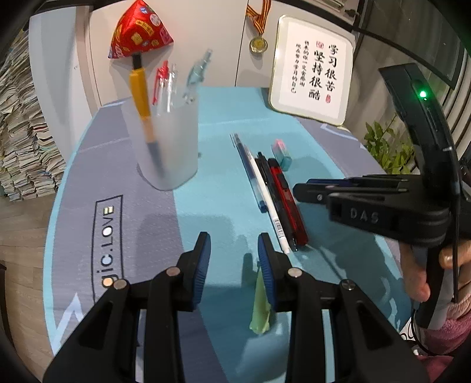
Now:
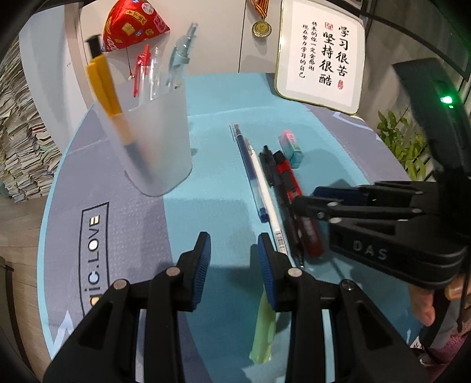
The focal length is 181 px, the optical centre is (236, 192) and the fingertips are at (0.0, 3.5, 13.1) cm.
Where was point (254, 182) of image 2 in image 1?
[254, 181]
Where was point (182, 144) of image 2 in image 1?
[192, 147]
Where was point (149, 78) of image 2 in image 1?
[167, 90]
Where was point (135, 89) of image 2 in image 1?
[154, 98]
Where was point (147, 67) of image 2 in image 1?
[166, 80]
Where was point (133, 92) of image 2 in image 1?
[153, 100]
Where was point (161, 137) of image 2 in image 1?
[177, 139]
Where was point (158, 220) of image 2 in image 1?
[169, 210]
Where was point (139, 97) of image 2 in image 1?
[158, 105]
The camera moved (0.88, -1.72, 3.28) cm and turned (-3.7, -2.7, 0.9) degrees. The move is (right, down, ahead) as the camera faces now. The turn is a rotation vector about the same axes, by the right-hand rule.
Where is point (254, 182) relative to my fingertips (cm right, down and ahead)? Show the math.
Match in image 1: (254, 181)
Lens distortion: small
Corrected for the turn = (254, 181) rotated by (3.7, 2.7, -0.9) degrees = (263, 169)
Disparity in y = 169 - 182 = -13 px
Pixels from centre = 169 - 192 = -23 px
Depth = (focal length × move down - pixels from centre × move ahead) / disparity = (181 × (-1.72) - (-23) × 3.28) / (-13) = (-311.32 - (-75.44)) / (-13) = -235.88 / (-13) = 18.1 cm
Right of the camera = (x - centre x) × depth / focal length = (254 - 236) × 18.1 / 181 = 1.8 cm
Down from the camera = (y - centre y) × depth / focal length = (182 - 192) × 18.1 / 181 = -1.0 cm
Offset = (right, down, depth) - fingertips = (1.8, -1.0, 18.1) - (0.0, 3.5, 13.1) = (1.8, -4.5, 5.0) cm
Would closing now pinch that exact spot? no
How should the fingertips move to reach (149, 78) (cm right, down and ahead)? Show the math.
Match in image 1: (167, 90)
Lens distortion: too large to triangulate
Estimated depth ≈ 12.1 cm
Right of the camera ≈ -7.6 cm
Down from the camera ≈ -9.9 cm
Offset = (right, down, depth) - fingertips = (-7.6, -9.9, 12.1) - (0.0, 3.5, 13.1) = (-7.6, -13.4, -1.0) cm
Would closing now pinch that exact spot? no
